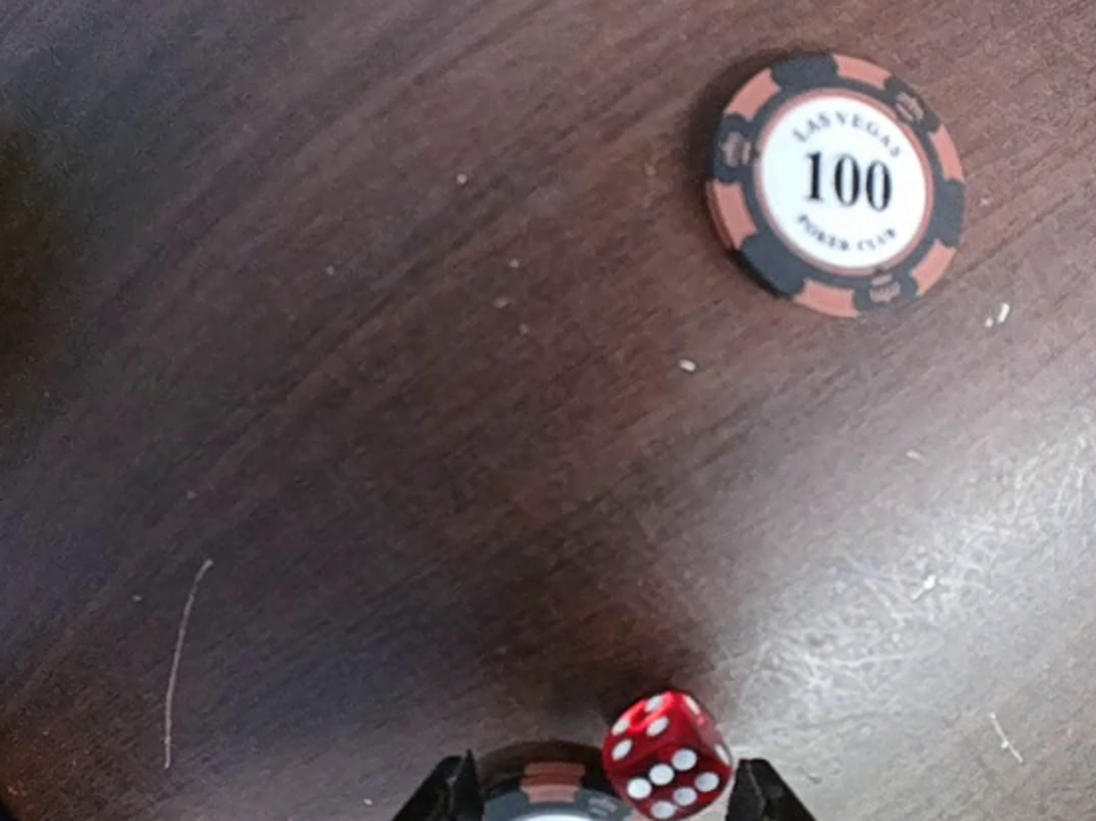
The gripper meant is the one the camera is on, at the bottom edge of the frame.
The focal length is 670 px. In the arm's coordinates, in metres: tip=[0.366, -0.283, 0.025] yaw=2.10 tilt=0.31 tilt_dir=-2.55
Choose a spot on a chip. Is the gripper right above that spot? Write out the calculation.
Chip: at (837, 188)
Where the gripper would land: (604, 784)
Offset right in the picture ~ 0.033 m
Offset up in the picture ~ 0.090 m
Picture right, in the arm's axes = (cos(yaw), sin(yaw)) = (cos(2.10), sin(2.10)) = (-0.505, 0.863)
Picture up, in the arm's axes = (-sin(yaw), cos(yaw)) = (-0.863, -0.505)
Move = offset right * picture right + offset up * picture up = 0.033 * (-0.505, 0.863) + 0.090 * (-0.863, -0.505) = (-0.094, -0.017) m
Target = tip + move = (0.366, -0.283) + (-0.094, -0.017) = (0.272, -0.300) m
Distance to move = sqrt((-0.094)**2 + (-0.017)**2) = 0.096 m
Lined up (within 0.02 m)? 0.096 >= 0.02, so no
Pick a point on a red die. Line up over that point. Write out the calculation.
Red die: at (665, 754)
Where the gripper would land: (604, 784)
Offset right in the picture ~ 0.009 m
Offset up in the picture ~ 0.007 m
Picture right, in the arm's axes = (cos(yaw), sin(yaw)) = (cos(2.10), sin(2.10)) = (-0.505, 0.863)
Picture up, in the arm's axes = (-sin(yaw), cos(yaw)) = (-0.863, -0.505)
Move = offset right * picture right + offset up * picture up = 0.009 * (-0.505, 0.863) + 0.007 * (-0.863, -0.505) = (-0.011, 0.004) m
Target = tip + move = (0.366, -0.283) + (-0.011, 0.004) = (0.355, -0.279) m
Distance to move = sqrt((-0.011)**2 + 0.004**2) = 0.012 m
Lined up before moving (within 0.02 m)? 0.012 < 0.02, so yes
